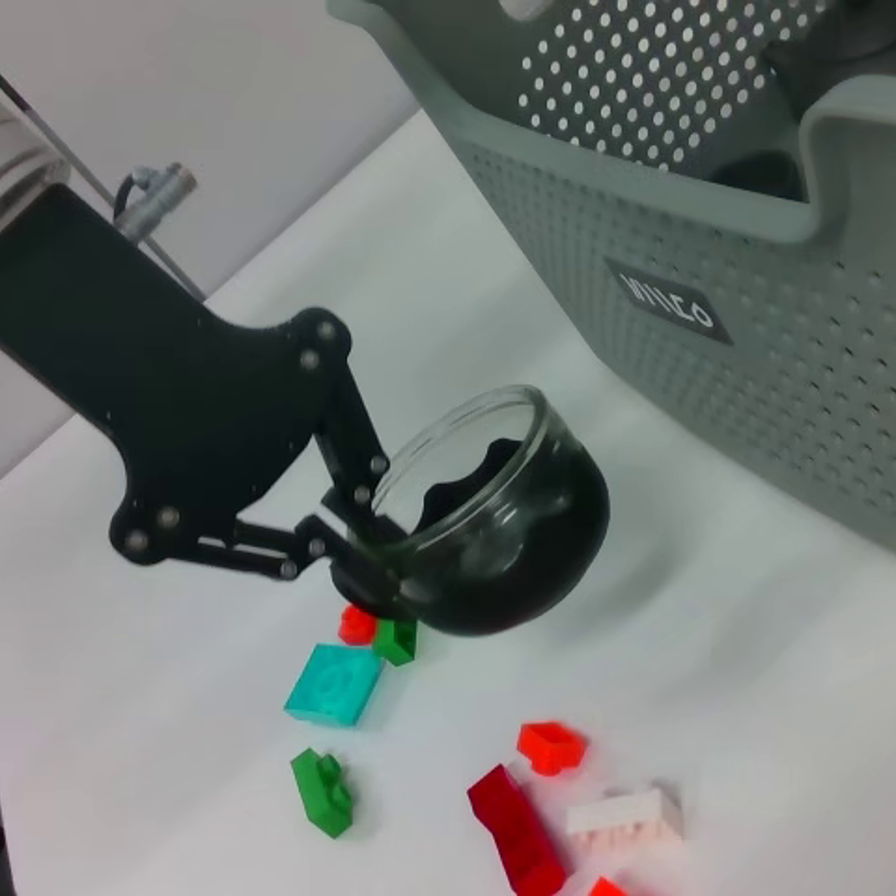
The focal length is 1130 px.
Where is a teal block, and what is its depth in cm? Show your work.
Pixel: (336, 682)
Edges: (316, 723), (353, 648)
Size in pixels = √((353 − 316)² + (723 − 648)²) = 84 px
Physical size ≈ 3.2 cm
Depth = focal length × physical size / size in pixels = 1130 × 3.2 / 84 = 43.0 cm
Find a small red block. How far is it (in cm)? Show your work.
Pixel: (553, 747)
Edges: (519, 749), (585, 749)
Size in pixels = 585 − 519 = 66 px
Physical size ≈ 2.2 cm
Depth = focal length × physical size / size in pixels = 1130 × 2.2 / 66 = 37.7 cm
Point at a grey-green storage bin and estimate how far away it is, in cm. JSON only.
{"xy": [859, 340], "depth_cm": 26.1}
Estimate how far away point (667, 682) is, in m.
0.372
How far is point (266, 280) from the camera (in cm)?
77.7
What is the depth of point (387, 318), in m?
0.644
